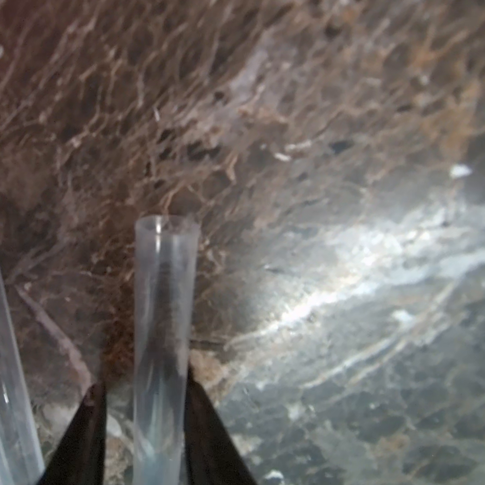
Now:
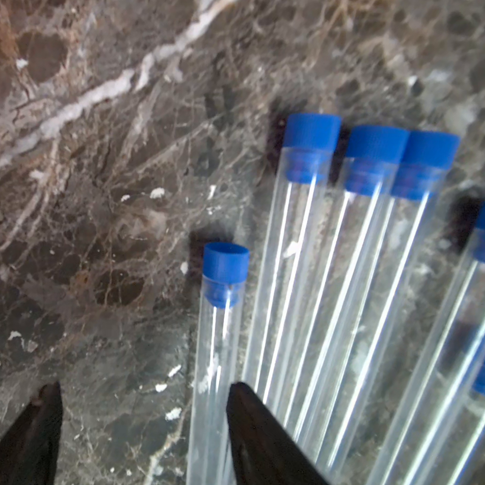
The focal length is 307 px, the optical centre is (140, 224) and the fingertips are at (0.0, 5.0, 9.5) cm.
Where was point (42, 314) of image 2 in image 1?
[322, 464]
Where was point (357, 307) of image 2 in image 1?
out of view
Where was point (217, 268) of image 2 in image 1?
out of view
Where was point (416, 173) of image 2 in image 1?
out of view
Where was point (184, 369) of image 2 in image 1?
out of view
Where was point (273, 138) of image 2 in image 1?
out of view
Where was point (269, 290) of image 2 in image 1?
out of view
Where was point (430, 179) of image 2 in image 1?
out of view
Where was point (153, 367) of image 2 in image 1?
out of view
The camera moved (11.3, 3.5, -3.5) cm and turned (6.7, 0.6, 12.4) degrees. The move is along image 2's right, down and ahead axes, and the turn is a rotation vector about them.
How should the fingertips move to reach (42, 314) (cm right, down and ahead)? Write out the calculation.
Same point in image 1: (322, 464)
Lens distortion: small
Corrected for the turn = (322, 464) rotated by (-6.7, -0.6, -12.4) degrees = (391, 475)
Disparity in x = 391 - 42 = 349 px
Pixels from centre = 391 - 140 = 251 px
Depth = (focal length * move right - pixels from centre * move ahead) / disparity = (307 * 11.3 - 251 * (-3.5)) / 349 = (3469.1 - (-878.5)) / 349 = 4347.6 / 349 = 12.5 cm
Right of the camera ~ -4.0 cm
Down from the camera ~ 3.5 cm
From the fingertips = (right, down, depth) - fingertips = (-4.0, 3.5, 12.5) - (0.0, 5.0, 9.5) = (-4.0, -1.5, 3.0) cm
If I closed now, would that point be between the fingertips? no
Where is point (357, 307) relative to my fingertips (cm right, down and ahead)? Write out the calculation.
Same point in image 1: out of view, so can't triangulate
Estimated depth ~ 11.9 cm
Right of the camera ~ 8.5 cm
Down from the camera ~ 3.0 cm
From the fingertips = (right, down, depth) - fingertips = (8.5, 3.0, 11.9) - (0.0, 5.0, 9.5) = (8.5, -2.0, 2.4) cm
If I closed now, would that point be between the fingertips? no
